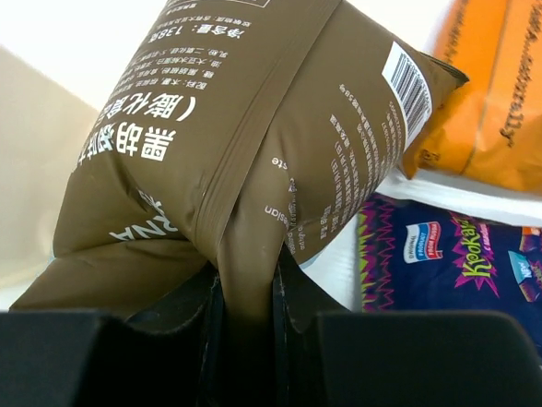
Estimate the real-world distance between point (470, 278) and point (297, 48). Use centimeters. Digits only.
15.3
Tell me the distance from the viewpoint to point (316, 193). Use centimeters. Digits only.
12.1
From the camera's point of view, is point (188, 174) or point (515, 261) farther away?
point (515, 261)
Between point (232, 17) and point (470, 278), which is nearer the lens?
point (232, 17)
Quick one: depth of point (297, 48)? Use centimeters. Digits only.
12.8
does point (253, 227) exceed 7cm in distance from the camera
True or false?
True.
Between point (253, 227) and point (232, 17), how far is it? Use centimeters. Digits only.
8.0
